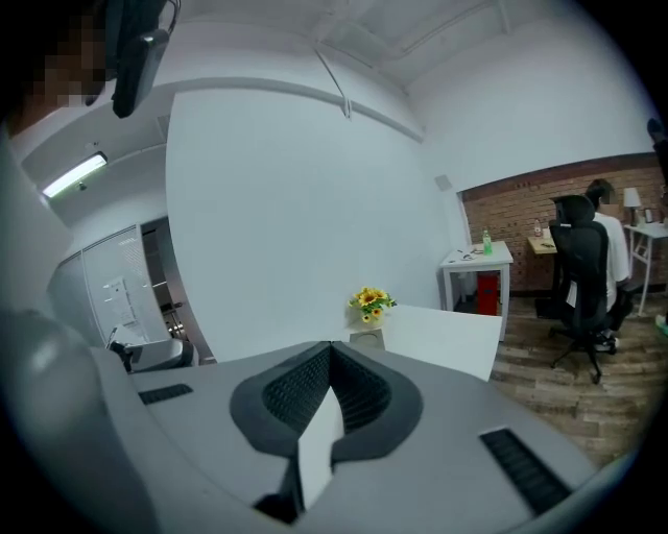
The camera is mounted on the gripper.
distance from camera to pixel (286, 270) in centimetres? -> about 63.4 cm
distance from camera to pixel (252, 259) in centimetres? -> about 56.6 cm
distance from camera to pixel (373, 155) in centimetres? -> about 99.4 cm
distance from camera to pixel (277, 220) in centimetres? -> about 62.5 cm
